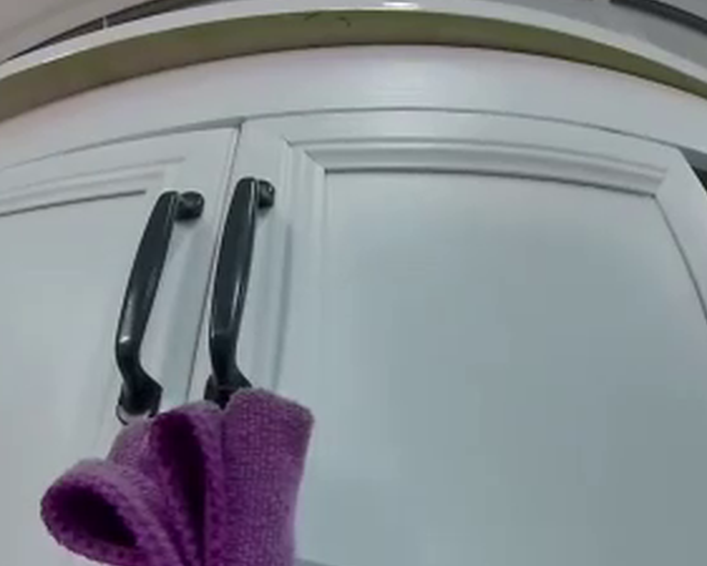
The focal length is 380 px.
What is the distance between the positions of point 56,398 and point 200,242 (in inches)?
3.84

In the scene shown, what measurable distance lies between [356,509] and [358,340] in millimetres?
61

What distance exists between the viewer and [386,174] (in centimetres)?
20.2

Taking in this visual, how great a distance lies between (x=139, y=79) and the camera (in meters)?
0.269

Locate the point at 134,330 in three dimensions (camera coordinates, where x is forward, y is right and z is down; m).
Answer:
(0.119, -0.077, 0.015)

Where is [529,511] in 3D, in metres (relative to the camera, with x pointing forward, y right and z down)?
(0.116, 0.064, 0.072)

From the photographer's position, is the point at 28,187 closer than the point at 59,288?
No

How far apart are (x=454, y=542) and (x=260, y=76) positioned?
0.934ft

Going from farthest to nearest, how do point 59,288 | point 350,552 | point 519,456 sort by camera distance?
point 59,288, point 519,456, point 350,552

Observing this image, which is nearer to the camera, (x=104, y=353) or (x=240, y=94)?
(x=104, y=353)

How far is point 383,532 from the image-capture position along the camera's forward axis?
108mm

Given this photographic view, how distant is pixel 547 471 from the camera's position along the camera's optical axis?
0.124 m

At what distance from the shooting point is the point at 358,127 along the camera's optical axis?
219 mm

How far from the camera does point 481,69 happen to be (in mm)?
265

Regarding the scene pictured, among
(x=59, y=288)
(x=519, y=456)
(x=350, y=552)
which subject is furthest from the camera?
(x=59, y=288)

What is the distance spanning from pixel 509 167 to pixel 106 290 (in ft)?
0.694

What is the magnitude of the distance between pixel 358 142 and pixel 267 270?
0.311ft

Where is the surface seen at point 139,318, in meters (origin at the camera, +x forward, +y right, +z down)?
(0.123, -0.076, 0.011)

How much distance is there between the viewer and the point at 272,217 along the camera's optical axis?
178 millimetres

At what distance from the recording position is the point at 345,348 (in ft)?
0.475

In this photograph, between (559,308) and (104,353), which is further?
(559,308)

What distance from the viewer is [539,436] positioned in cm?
13.1

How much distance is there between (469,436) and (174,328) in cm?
12.0
